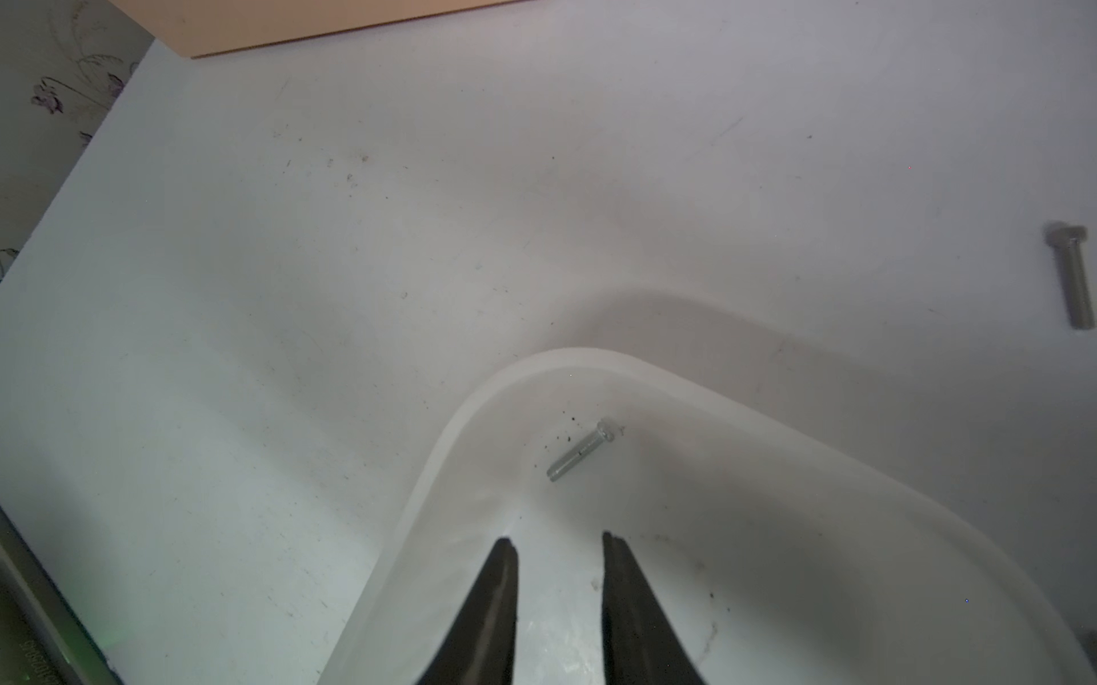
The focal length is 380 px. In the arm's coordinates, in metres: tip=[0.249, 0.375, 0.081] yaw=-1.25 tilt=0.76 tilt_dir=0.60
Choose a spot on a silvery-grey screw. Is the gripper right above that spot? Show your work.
Silvery-grey screw: at (583, 452)
Going straight down, the gripper lands at: (592, 516)
Gap right in the image: about -0.004 m
Gap up in the image: about 0.024 m
Image right, in the arm's axes = (cos(yaw), sin(yaw)) = (cos(-1.25), sin(-1.25)) = (0.315, -0.949)
Image up, in the arm's axes = (-sin(yaw), cos(yaw)) = (0.949, 0.315)
Move = gap right * image right + gap up * image up = -0.004 * (0.315, -0.949) + 0.024 * (0.949, 0.315) = (0.022, 0.011) m
Goal = tip + move = (0.249, 0.375) + (0.022, 0.011) = (0.271, 0.386) m
Length of the move = sqrt(0.022^2 + 0.011^2) = 0.025 m
Lined up (within 0.02 m)? 0.025 >= 0.02, so no
